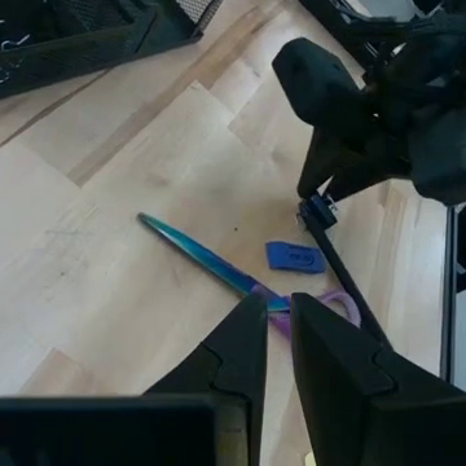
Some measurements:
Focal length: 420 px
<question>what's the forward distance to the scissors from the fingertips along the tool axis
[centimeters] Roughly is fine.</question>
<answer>Still 15 centimetres.</answer>
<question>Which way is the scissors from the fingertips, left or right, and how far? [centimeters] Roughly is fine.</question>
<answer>3 centimetres left or so.</answer>
